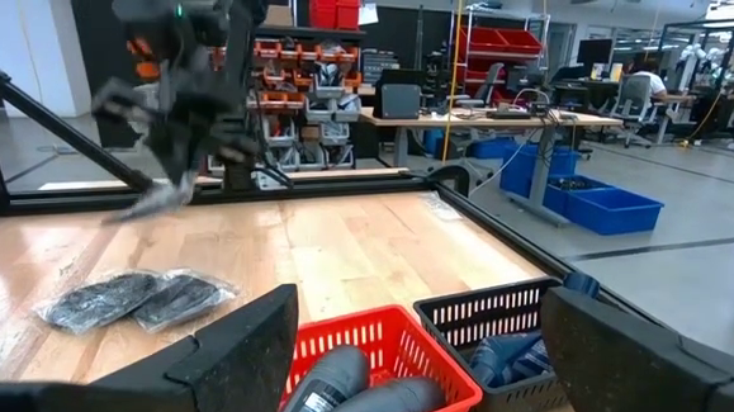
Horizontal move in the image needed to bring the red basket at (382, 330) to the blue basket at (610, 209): right.
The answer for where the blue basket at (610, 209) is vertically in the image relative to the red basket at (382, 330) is up.
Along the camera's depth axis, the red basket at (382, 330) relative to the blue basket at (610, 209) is closer.
